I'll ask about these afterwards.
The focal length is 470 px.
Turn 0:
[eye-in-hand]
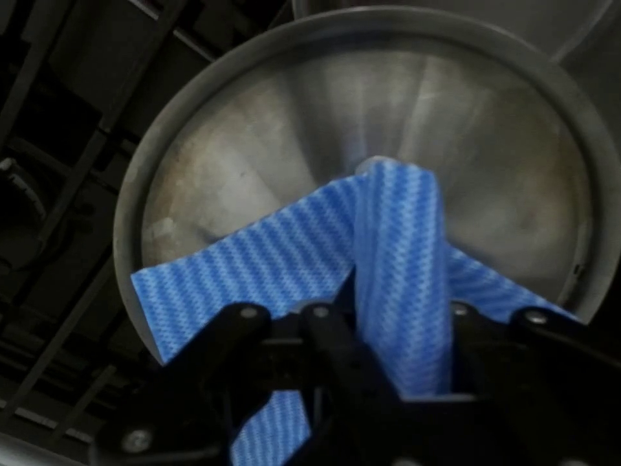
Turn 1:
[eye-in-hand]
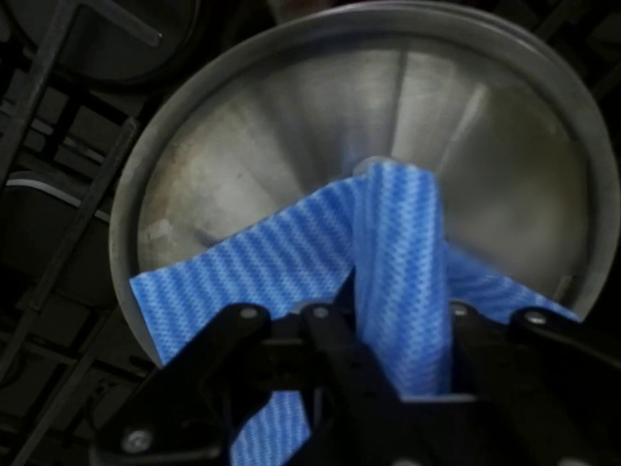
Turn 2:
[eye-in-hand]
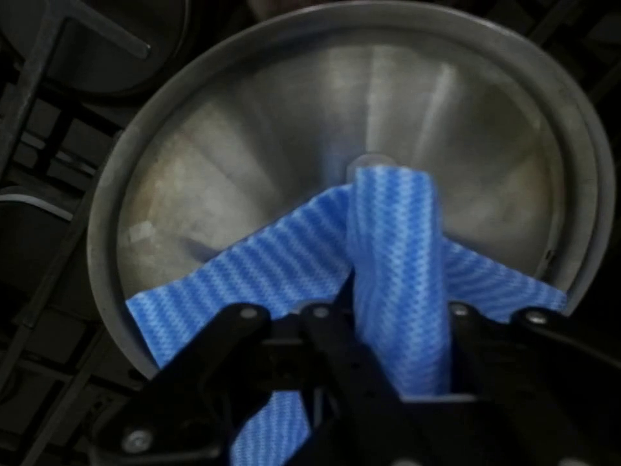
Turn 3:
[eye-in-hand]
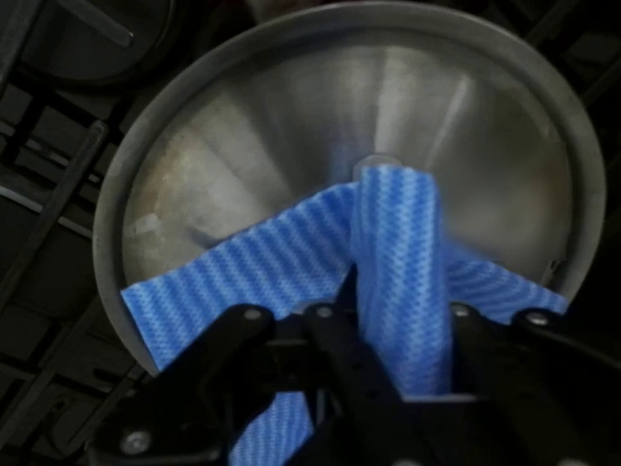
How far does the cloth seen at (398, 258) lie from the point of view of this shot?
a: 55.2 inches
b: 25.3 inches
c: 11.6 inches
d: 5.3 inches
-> d
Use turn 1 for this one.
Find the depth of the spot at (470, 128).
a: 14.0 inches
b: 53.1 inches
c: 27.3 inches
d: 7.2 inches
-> d
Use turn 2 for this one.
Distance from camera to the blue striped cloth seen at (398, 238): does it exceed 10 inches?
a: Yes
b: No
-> b
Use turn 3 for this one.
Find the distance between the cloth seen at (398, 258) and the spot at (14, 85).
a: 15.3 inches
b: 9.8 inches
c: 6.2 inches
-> b
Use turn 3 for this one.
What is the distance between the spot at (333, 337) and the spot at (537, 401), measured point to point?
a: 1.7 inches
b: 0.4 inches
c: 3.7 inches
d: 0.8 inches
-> a
